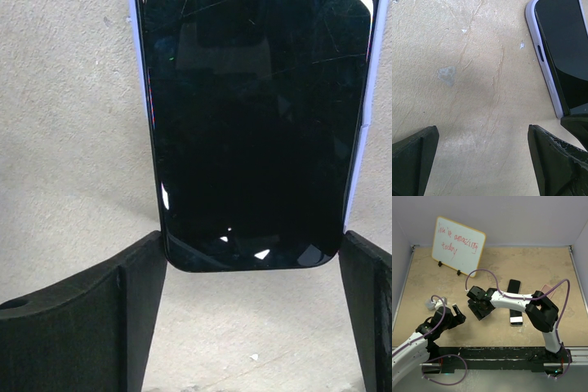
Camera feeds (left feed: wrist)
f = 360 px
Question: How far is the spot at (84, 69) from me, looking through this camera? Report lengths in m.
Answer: 0.132 m

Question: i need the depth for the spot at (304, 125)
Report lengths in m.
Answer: 0.114 m

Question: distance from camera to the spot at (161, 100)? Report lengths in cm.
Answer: 11.5 cm

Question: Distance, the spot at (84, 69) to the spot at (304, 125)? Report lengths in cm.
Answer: 7.9 cm

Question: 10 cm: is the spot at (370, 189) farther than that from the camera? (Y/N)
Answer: Y

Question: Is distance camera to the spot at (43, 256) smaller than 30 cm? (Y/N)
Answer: Y

